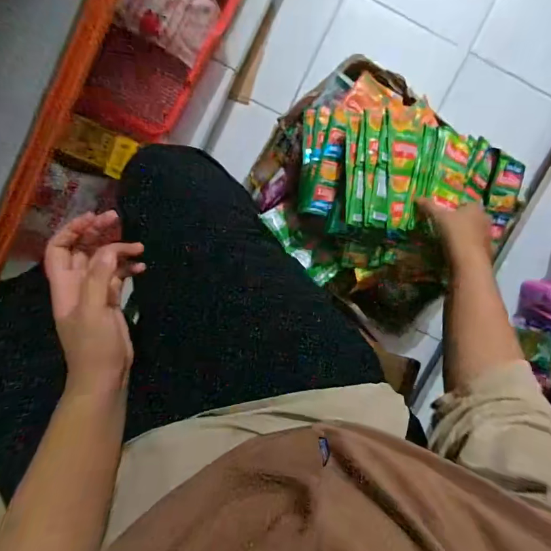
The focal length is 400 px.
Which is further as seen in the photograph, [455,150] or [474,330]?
[455,150]

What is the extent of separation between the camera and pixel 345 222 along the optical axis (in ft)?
1.979

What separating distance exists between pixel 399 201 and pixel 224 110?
0.455m

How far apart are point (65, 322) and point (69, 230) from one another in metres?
0.081

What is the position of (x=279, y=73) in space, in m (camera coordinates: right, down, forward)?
(0.010, -0.455, 0.892)

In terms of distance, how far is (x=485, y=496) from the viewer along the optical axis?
0.784 ft

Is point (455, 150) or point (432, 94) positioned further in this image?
point (432, 94)

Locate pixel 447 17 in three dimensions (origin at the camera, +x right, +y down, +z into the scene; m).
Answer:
(0.372, -0.559, 0.857)

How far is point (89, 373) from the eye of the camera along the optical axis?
321 mm

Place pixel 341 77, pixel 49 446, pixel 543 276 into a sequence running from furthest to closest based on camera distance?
1. pixel 543 276
2. pixel 341 77
3. pixel 49 446

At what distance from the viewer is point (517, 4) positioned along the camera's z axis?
0.873 m

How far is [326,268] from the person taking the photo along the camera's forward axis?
0.695 meters

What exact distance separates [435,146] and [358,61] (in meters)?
0.214

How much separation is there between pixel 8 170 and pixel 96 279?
28.2 centimetres

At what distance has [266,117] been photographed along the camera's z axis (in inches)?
36.25

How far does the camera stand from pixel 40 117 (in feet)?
1.632

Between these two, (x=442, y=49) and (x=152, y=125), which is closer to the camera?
(x=152, y=125)

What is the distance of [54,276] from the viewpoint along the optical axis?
13.23 inches

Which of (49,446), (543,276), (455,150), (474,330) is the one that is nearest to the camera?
(49,446)

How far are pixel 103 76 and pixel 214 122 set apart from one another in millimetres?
243

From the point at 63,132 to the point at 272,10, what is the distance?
54.0cm

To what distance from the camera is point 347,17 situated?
873 mm

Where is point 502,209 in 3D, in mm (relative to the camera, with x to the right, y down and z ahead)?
(386, -113, 674)
